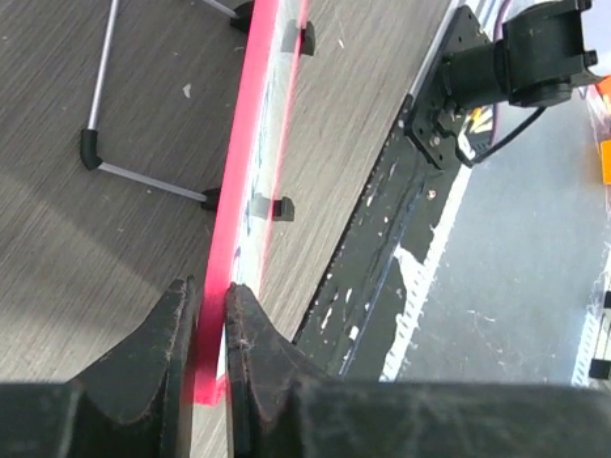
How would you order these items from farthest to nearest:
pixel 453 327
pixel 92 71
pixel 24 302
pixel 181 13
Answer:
pixel 453 327, pixel 181 13, pixel 92 71, pixel 24 302

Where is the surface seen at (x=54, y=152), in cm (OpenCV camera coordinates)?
(-15.5, -4.8, 33.1)

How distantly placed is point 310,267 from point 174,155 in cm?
15.7

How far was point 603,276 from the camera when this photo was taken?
0.92 meters

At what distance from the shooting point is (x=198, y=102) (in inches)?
16.18

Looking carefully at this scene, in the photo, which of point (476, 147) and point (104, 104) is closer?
point (104, 104)

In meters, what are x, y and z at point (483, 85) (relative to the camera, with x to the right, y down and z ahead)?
(0.176, -0.145, 0.603)

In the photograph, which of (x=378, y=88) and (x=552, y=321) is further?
(x=552, y=321)

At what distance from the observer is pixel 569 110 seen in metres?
0.87

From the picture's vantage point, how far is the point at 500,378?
685mm

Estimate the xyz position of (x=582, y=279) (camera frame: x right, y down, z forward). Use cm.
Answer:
(38.4, 7.1, 86.1)

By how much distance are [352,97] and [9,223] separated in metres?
0.33

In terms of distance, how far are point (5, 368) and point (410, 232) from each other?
0.40 m

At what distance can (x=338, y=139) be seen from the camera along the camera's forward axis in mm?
518

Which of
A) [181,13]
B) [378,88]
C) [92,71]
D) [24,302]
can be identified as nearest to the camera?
[24,302]

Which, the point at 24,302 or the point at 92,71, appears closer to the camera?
the point at 24,302

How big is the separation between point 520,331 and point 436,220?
21.0 cm

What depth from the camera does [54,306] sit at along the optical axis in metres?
0.33

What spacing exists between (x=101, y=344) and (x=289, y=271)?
0.17m

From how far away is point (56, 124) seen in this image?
1.093ft

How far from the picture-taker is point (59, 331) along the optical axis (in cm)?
32.7

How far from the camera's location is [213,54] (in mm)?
424

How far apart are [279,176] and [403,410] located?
43.4 centimetres
